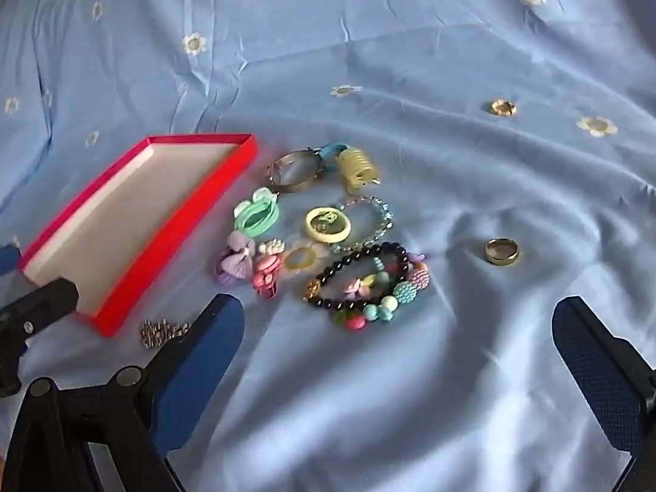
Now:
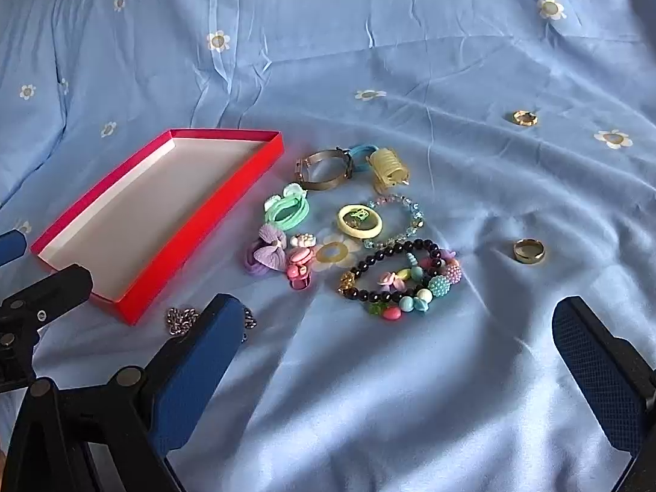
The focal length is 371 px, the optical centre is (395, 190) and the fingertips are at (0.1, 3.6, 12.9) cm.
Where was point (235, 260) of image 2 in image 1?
[205, 270]
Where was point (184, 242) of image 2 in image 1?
[159, 253]
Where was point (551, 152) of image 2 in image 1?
[529, 143]
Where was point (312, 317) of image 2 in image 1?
[276, 327]
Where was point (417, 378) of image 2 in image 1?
[377, 393]
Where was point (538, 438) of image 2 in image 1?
[504, 457]
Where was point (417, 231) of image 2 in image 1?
[385, 233]
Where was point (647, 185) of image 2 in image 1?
[632, 175]
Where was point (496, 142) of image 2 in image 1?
[471, 135]
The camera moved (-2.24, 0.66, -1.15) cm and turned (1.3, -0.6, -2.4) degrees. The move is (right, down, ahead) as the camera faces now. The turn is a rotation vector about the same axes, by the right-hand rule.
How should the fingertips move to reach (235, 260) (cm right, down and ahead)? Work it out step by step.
In image 1: (205, 270)
Lens distortion: too large to triangulate
Depth by eye ≈ 27.8 cm
Right of the camera ≈ -13.0 cm
Down from the camera ≈ 5.7 cm
Offset = (right, down, depth) − fingertips = (-13.0, 5.7, 27.8) − (0.1, 3.6, 12.9) = (-13.1, 2.1, 14.9) cm
Between the fingers? no
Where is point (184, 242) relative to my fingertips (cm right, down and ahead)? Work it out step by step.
In image 1: (159, 253)
Lens distortion: too large to triangulate
Depth by eye ≈ 28.0 cm
Right of the camera ≈ -18.1 cm
Down from the camera ≈ 4.5 cm
Offset = (right, down, depth) − fingertips = (-18.1, 4.5, 28.0) − (0.1, 3.6, 12.9) = (-18.2, 0.9, 15.1) cm
Between the fingers? no
